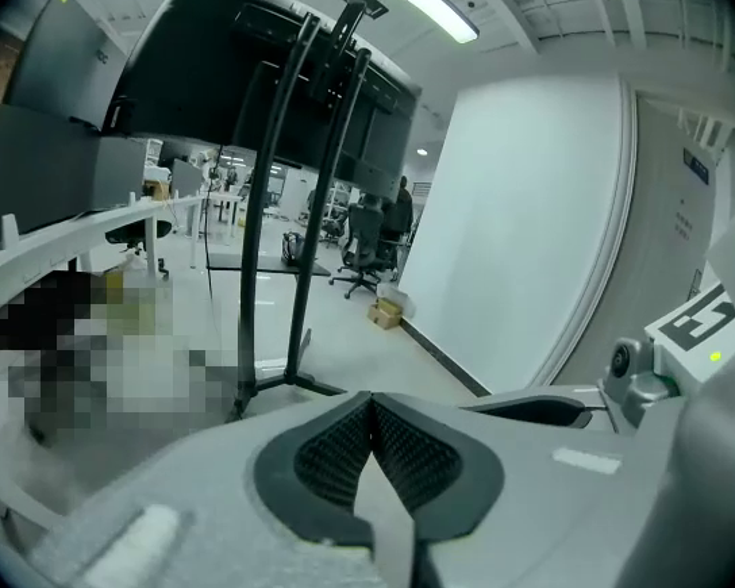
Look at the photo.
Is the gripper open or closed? The gripper looks closed, with its fingertips meeting.
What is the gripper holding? Nothing visible
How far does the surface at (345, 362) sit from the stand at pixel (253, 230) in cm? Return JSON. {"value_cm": 95.8}
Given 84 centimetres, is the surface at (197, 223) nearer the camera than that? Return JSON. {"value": false}
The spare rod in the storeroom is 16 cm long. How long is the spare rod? The spare rod is 16 cm long.
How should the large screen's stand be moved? Hold the upright poles and roll or slide it slowly so the screen on top doesn't tip.
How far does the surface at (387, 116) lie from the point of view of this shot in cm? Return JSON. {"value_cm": 72.3}
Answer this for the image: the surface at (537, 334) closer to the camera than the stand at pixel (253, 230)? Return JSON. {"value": false}
